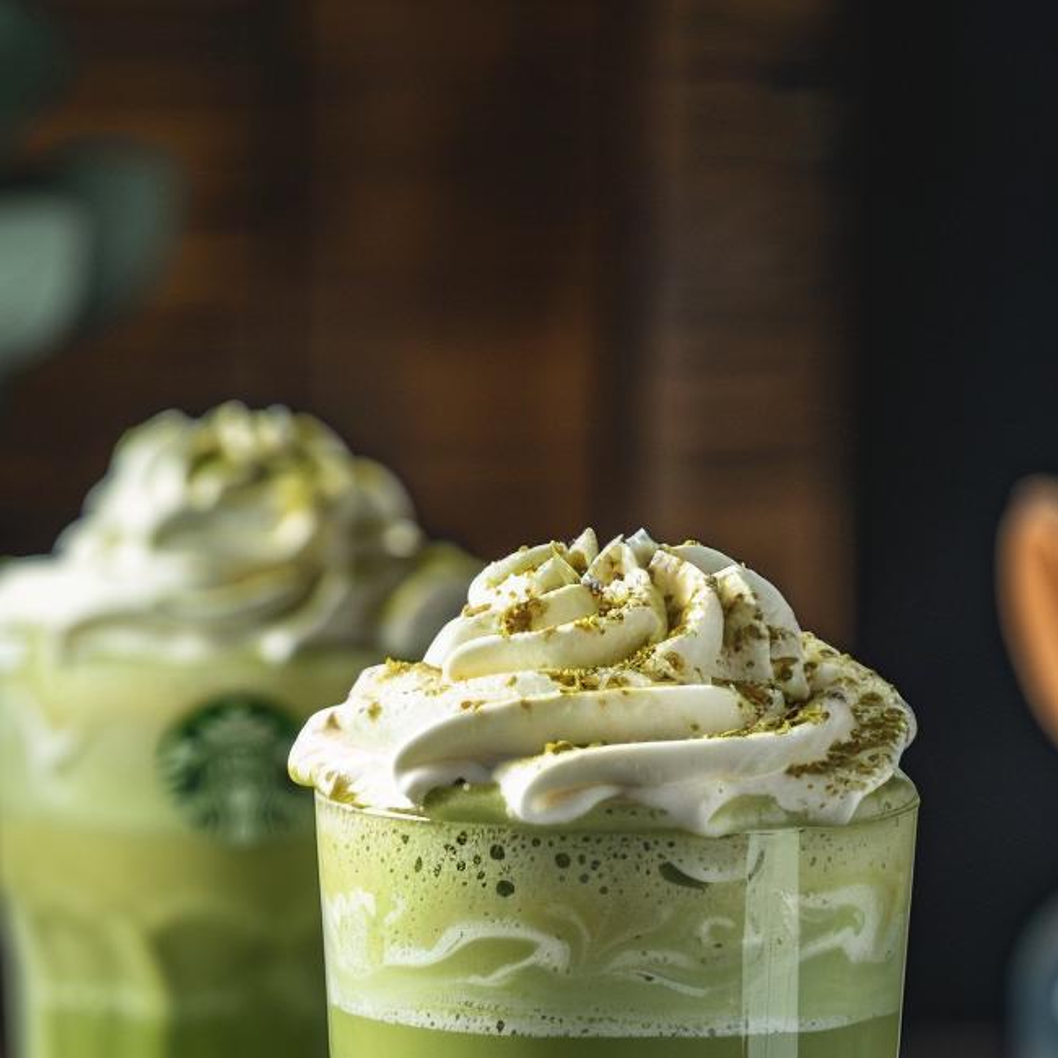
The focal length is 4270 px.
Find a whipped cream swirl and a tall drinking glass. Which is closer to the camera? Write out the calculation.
Whipped cream swirl: at (619, 700), depth ≈ 60.2 cm
Tall drinking glass: at (192, 930), depth ≈ 79.8 cm
Depths: 60.2 < 79.8
Closer to the camera: whipped cream swirl
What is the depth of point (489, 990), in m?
0.609
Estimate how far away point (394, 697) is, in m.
0.620
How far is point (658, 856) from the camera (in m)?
0.598
